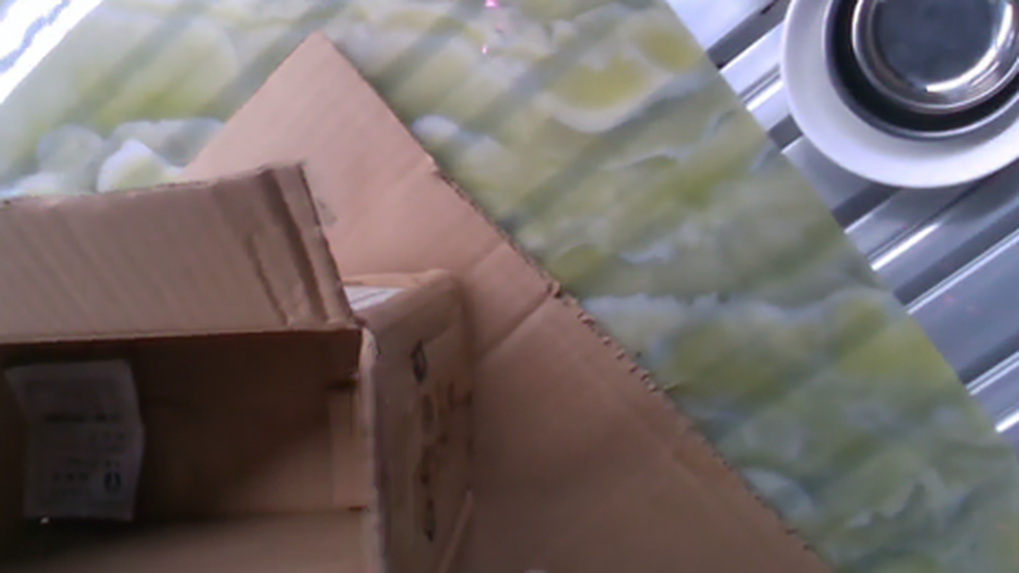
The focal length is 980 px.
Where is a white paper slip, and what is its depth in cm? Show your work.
Position in the image: (77, 401)
Edge pixels: (70, 364), (89, 516)
Size in the image = √((89 - 70)² + (516 - 364)²) = 153 px
Physical size ≈ 6.7 cm
Distance = focal length · physical size / size in the image = 980 · 6.7 / 153 = 42.9 cm
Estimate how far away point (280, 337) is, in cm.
42.4
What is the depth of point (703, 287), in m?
0.40
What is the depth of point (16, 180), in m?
0.46
